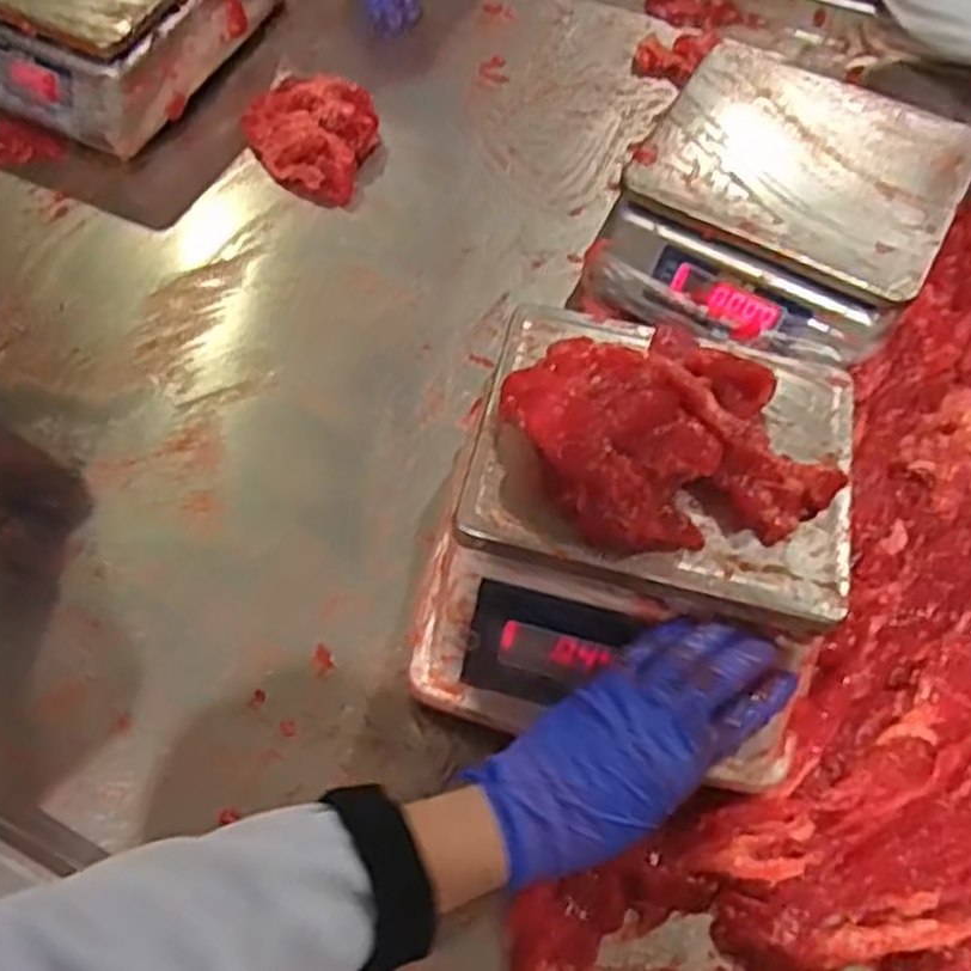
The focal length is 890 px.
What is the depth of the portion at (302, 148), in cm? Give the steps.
Edge pixels: (243, 135), (379, 135)
Real size ≈ 12.6 cm
Size in pixels = 379 − 243 = 136 px
Depth = focal length × real size ÷ size in pixels = 890 × 12.6 ÷ 136 = 82.5 cm
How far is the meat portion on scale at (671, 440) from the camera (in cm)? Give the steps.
Edge pixels: (546, 477), (848, 477)
Real size ≈ 16.5 cm
Size in pixels = 848 − 546 = 302 px
Depth = focal length × real size ÷ size in pixels = 890 × 16.5 ÷ 302 = 48.6 cm
